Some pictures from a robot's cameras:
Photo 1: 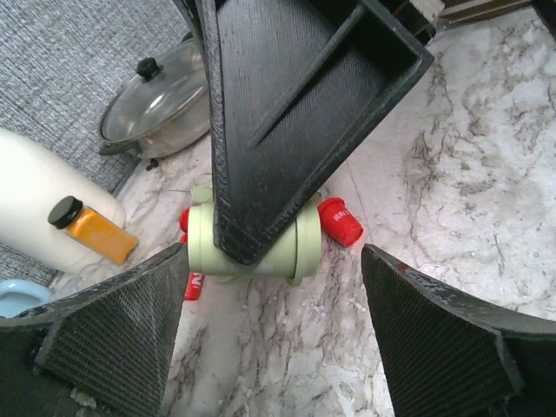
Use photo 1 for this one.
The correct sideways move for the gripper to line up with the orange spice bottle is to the left.
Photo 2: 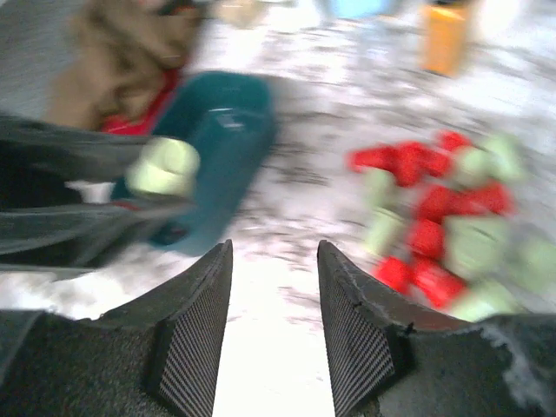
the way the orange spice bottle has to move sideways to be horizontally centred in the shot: left.
